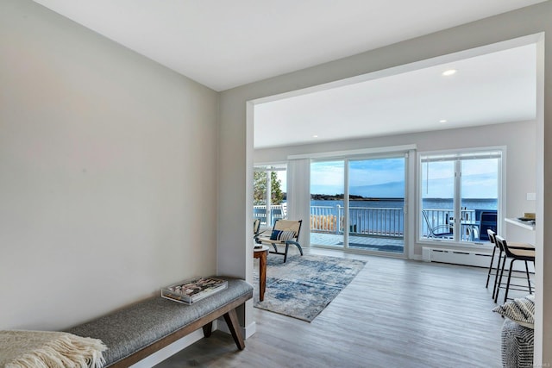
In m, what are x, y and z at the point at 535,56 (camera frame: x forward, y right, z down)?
(2.24, 2.19, -1.08)

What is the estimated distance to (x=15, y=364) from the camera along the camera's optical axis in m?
1.05

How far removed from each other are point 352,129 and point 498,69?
8.22 ft

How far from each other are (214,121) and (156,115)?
630 millimetres

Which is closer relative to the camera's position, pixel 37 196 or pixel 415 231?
pixel 37 196

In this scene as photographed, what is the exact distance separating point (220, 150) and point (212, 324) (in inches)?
66.2

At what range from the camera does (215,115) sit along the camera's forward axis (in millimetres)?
2656

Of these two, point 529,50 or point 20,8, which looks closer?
point 20,8

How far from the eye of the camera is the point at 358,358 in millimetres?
2100

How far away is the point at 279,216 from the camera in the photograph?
24.0 ft

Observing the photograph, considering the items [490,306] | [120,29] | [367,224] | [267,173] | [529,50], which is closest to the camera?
[120,29]

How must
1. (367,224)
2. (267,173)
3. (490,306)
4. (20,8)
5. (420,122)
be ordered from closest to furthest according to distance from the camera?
1. (20,8)
2. (490,306)
3. (420,122)
4. (367,224)
5. (267,173)

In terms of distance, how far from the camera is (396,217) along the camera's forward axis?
5824mm

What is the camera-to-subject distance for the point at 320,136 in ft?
18.2

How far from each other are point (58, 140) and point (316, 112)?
310cm

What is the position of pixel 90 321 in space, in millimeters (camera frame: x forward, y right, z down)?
(1678, -1178, 869)

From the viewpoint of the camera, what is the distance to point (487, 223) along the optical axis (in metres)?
4.70

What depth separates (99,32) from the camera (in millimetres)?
1750

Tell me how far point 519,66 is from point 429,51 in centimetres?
144

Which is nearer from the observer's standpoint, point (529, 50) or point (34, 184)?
point (34, 184)

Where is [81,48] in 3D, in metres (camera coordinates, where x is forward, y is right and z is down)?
(1.68, -1.23, -0.86)

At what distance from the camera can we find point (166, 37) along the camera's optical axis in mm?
1801

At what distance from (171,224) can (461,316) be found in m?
3.07
